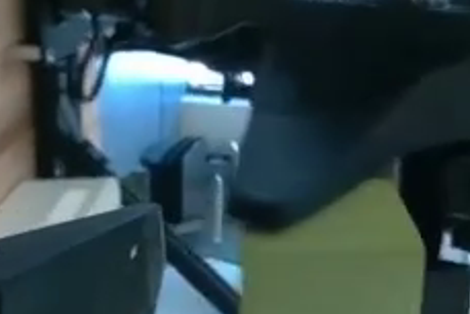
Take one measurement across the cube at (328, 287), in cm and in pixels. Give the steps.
True size ≈ 3.0 cm
Endpoints: (243, 287), (423, 287)
Size in pixels = 423 - 243 = 180 px
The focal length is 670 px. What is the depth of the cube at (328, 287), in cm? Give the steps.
Distance from the camera = focal length * true size / size in pixels = 670 * 3.0 / 180 = 11.2 cm
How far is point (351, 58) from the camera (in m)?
0.16
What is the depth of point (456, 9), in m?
0.15
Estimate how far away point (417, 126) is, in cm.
14.8
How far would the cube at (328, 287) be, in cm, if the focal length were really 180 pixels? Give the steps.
Distance from the camera = focal length * true size / size in pixels = 180 * 3.0 / 180 = 3.0 cm
